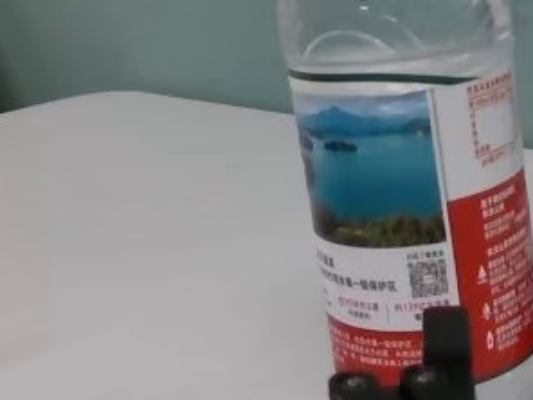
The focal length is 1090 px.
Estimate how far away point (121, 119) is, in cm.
87.7
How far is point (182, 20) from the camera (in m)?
0.895
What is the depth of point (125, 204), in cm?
63.7
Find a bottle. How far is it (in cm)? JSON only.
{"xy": [395, 29], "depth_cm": 27.3}
